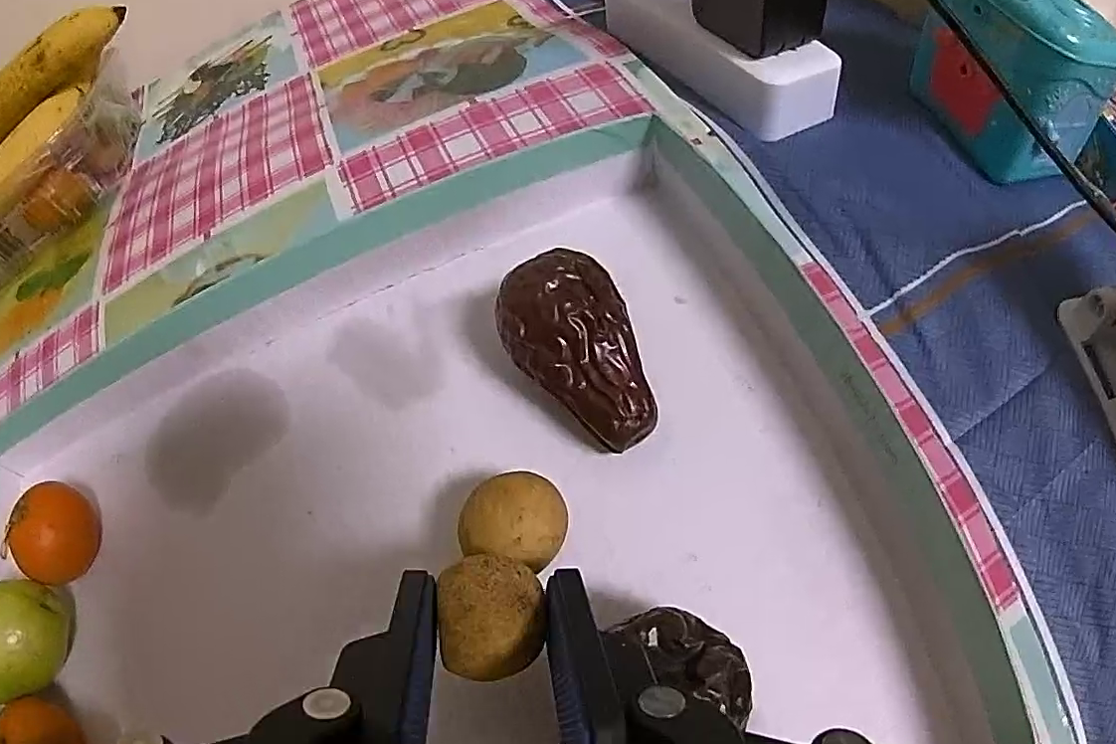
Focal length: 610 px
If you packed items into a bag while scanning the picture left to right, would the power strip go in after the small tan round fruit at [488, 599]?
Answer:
yes
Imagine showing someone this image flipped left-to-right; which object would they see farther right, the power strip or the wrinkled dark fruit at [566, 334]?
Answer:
the wrinkled dark fruit
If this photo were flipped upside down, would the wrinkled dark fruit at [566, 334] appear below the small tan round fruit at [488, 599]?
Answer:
yes
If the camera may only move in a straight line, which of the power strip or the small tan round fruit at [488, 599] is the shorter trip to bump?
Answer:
the small tan round fruit
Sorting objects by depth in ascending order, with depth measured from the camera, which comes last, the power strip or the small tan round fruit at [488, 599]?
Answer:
the power strip
